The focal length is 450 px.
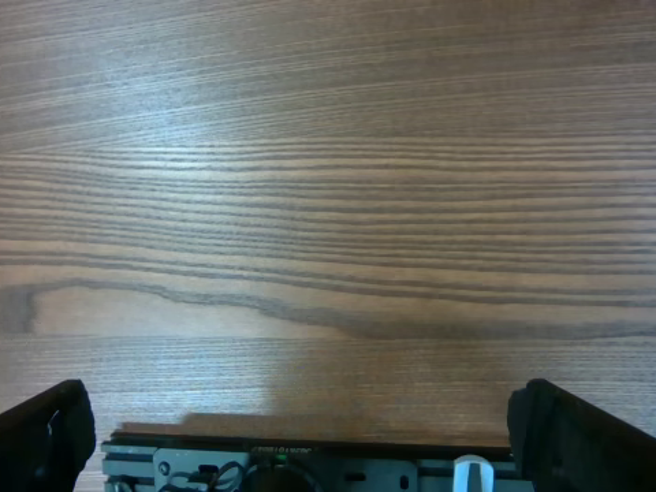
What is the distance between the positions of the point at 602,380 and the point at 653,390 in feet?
0.114

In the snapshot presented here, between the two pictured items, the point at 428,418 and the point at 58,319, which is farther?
the point at 58,319

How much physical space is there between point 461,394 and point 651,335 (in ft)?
0.445

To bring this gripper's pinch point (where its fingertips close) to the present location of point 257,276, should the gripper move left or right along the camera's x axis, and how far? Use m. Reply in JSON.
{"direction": "left", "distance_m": 0.049}

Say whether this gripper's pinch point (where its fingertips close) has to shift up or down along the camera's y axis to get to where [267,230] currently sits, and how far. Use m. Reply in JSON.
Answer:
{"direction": "up", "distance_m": 0.046}

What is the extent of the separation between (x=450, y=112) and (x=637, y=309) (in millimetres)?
188

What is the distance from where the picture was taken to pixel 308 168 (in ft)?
1.070

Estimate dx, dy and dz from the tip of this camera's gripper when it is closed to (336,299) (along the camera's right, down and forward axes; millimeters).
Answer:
(11, 6, 238)

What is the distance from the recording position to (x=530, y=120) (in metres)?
0.309

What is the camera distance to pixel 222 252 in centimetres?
33.8

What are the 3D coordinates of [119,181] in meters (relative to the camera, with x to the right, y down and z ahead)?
(-0.164, -0.051, 0.341)

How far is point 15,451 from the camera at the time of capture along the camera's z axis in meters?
0.069

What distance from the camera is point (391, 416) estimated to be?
0.337 metres

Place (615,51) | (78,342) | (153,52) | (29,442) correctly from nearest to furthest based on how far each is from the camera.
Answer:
(29,442) < (615,51) < (153,52) < (78,342)

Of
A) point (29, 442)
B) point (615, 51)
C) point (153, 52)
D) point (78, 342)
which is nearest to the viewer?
point (29, 442)

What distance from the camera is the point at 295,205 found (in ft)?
1.081

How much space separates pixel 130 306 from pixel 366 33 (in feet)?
0.902

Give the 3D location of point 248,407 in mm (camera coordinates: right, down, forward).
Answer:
(-64, 128, 348)

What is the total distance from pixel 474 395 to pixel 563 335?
0.249 feet

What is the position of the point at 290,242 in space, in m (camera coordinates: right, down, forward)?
(-0.028, -0.003, 0.332)

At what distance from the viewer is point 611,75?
0.301m

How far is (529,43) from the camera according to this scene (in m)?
0.304

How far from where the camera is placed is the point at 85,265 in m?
0.350

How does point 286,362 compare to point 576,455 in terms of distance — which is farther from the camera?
point 286,362

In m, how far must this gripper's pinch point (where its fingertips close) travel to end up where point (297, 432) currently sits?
0.276

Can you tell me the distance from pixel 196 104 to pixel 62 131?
11.3 cm

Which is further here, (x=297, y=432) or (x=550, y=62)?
(x=297, y=432)
